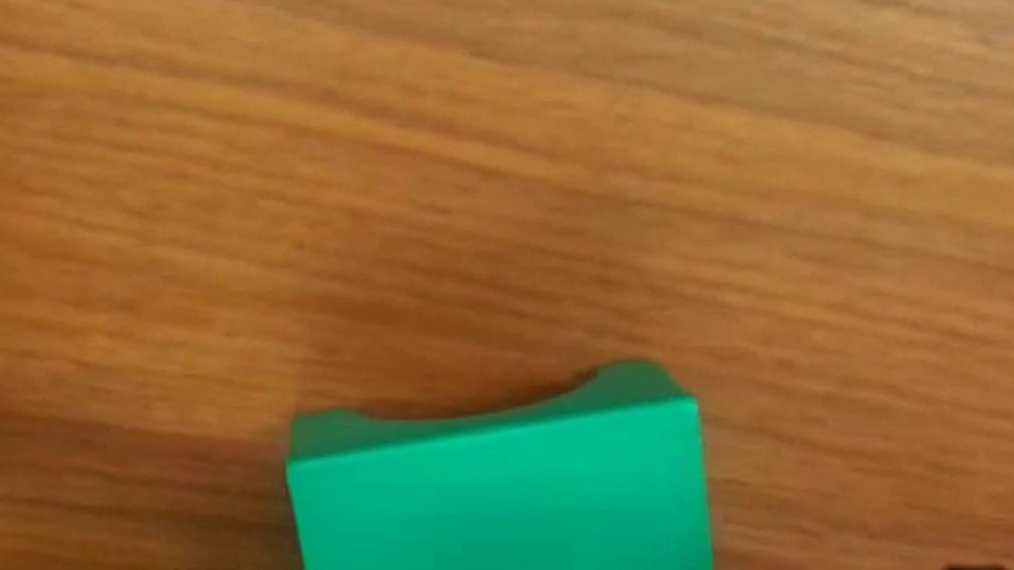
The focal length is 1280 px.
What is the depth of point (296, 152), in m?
0.20
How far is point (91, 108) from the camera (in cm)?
19.9
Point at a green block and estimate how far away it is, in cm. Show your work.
Location: (513, 511)
Opposite edges: (298, 529), (701, 469)
Size in pixels = sqrt((701 - 298)^2 + (529 - 469)^2) = 407 px
Real size ≈ 5.9 cm
Distance from the camera = focal length * real size / size in pixels = 1280 * 5.9 / 407 = 18.6 cm
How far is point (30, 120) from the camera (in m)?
0.20
